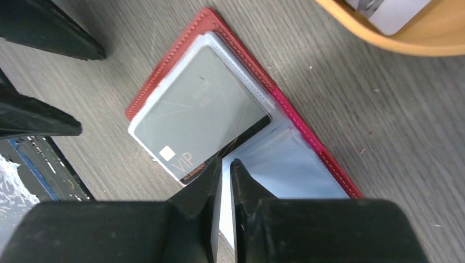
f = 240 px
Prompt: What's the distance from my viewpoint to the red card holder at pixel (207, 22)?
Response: 132 millimeters

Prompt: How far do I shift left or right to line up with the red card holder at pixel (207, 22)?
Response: 9 millimeters to the left

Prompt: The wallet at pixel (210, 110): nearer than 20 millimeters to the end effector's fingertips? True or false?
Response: False

